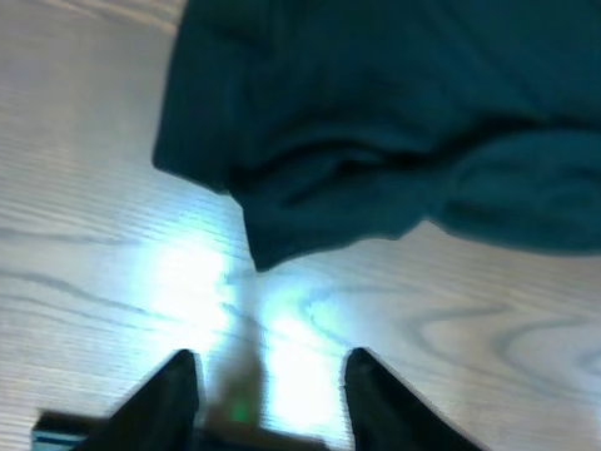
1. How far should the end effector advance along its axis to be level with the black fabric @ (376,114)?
27.6 cm
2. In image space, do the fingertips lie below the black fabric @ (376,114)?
yes
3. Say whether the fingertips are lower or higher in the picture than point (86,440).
higher
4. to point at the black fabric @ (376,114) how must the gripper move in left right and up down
right by 8.7 cm / up by 0.6 cm
